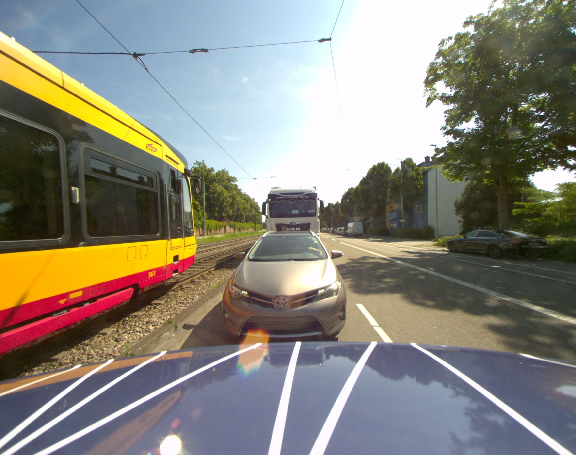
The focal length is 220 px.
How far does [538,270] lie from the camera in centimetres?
806

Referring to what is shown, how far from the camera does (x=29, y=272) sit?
238 cm

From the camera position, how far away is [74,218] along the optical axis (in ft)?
11.8

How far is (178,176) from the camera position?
551cm

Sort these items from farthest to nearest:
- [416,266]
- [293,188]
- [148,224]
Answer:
[293,188]
[416,266]
[148,224]

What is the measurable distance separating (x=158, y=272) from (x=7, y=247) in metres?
2.24

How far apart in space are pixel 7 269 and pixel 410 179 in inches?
1305

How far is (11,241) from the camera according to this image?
256 cm

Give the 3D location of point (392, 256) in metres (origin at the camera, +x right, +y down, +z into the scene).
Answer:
(5.61, 1.53, 11.65)

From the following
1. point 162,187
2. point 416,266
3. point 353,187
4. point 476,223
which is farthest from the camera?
point 353,187

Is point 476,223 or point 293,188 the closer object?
point 293,188

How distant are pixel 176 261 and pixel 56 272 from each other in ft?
8.45

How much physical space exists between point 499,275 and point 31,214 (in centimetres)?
1094

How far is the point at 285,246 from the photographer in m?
4.43

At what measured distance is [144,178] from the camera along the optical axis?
432 centimetres

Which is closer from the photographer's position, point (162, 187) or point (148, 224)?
point (148, 224)

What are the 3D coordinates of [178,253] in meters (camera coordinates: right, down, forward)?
(-2.50, 0.59, 5.28)

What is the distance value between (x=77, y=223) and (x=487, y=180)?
72.1ft

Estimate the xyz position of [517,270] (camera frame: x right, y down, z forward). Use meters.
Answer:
(8.86, 1.65, 8.17)

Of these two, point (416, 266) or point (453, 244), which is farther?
point (453, 244)

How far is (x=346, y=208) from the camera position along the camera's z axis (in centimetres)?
6157

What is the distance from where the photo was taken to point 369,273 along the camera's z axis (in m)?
7.62

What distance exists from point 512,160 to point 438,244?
846 centimetres
